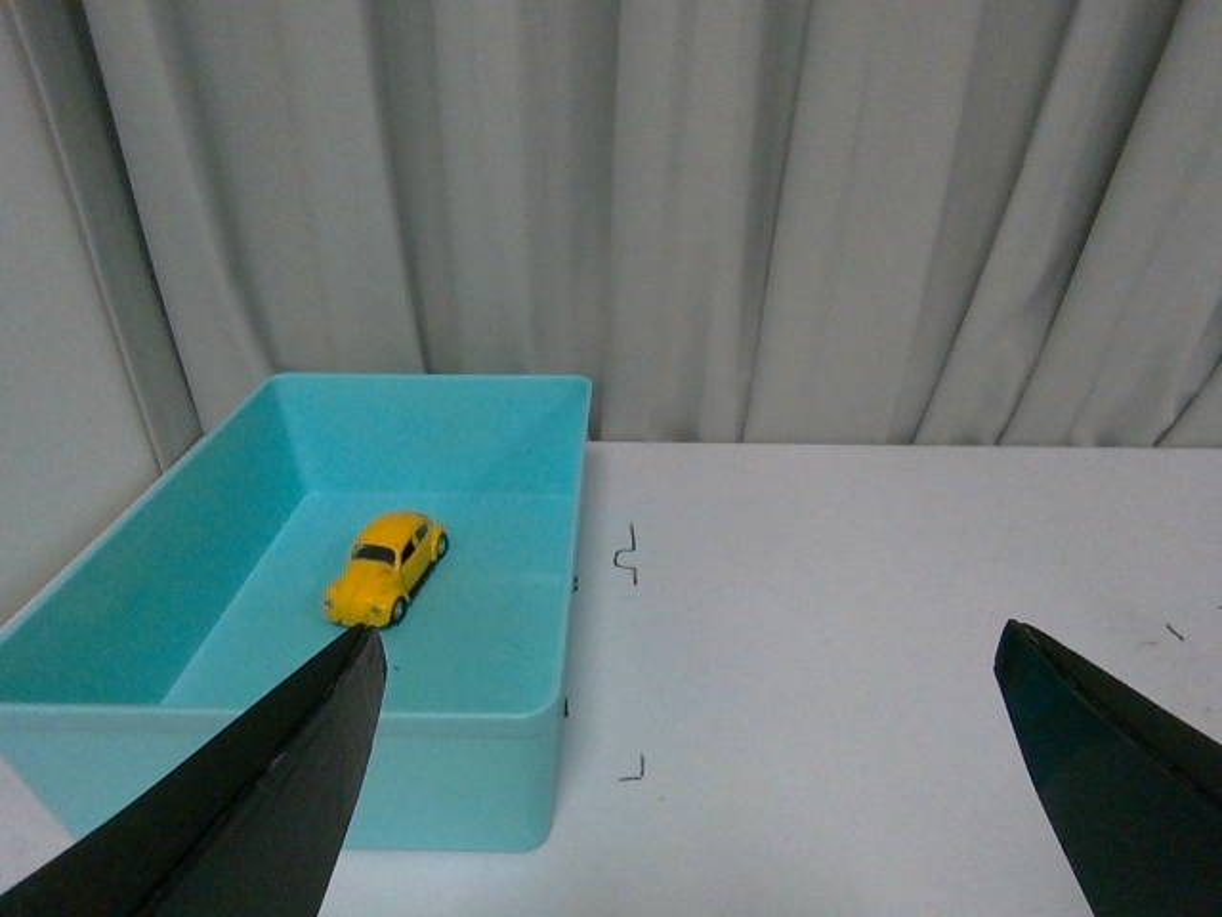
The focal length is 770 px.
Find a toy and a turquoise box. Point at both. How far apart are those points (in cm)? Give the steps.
Toy: at (401, 545), depth ≈ 46.8 cm
Turquoise box: at (188, 610), depth ≈ 44.2 cm
Difference across the image ≈ 12.4 cm
Depth difference = 46.8 − 44.2 = 2.6 cm
Straight-line distance = √(difference across the image² + depth difference²) = √(12.4² + 2.6²) = 12.7 cm
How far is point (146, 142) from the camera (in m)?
0.51
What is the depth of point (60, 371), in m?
0.51
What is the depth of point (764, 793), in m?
0.38
